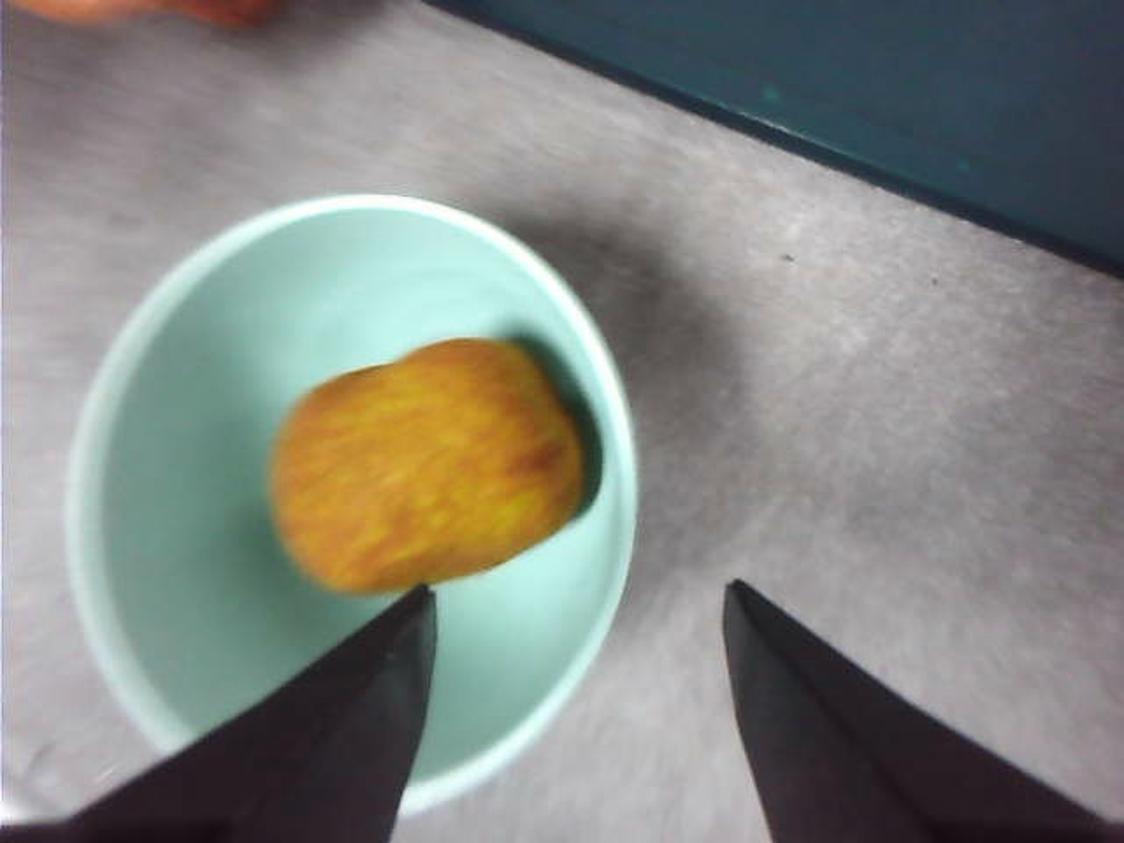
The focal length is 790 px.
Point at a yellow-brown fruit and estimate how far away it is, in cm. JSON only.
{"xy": [427, 462], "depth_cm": 16.2}
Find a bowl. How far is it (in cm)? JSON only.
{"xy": [194, 439], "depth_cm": 18.8}
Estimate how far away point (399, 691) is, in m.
0.103
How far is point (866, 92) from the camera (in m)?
0.193
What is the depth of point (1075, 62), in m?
0.183
